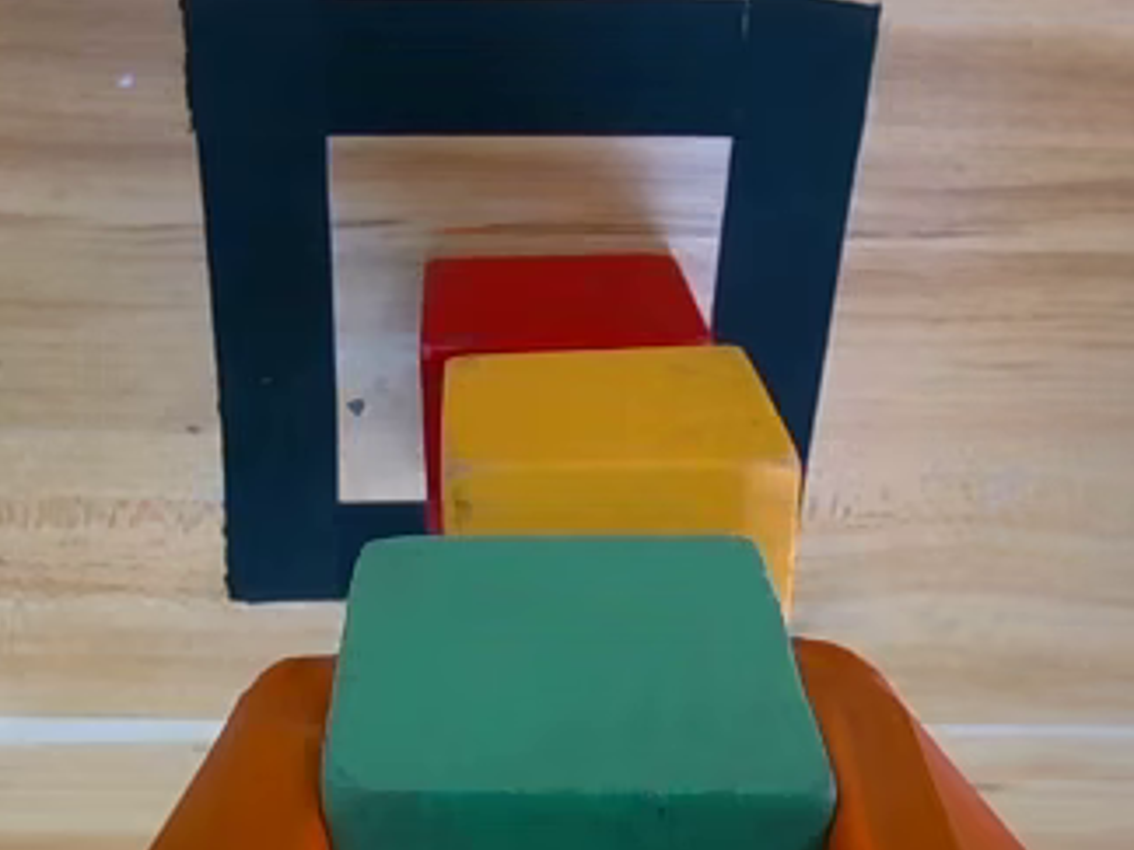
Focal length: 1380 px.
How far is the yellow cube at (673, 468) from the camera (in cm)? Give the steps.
Actual size ~ 4.1 cm
Edge pixels: (442, 445), (801, 481)
Size in the image = sqrt((801 - 442)**2 + (481 - 445)**2) = 361 px
Distance = focal length * actual size / size in the image = 1380 * 4.1 / 361 = 15.7 cm
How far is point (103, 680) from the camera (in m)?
0.262
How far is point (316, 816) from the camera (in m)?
0.110
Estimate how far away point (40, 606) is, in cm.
25.3
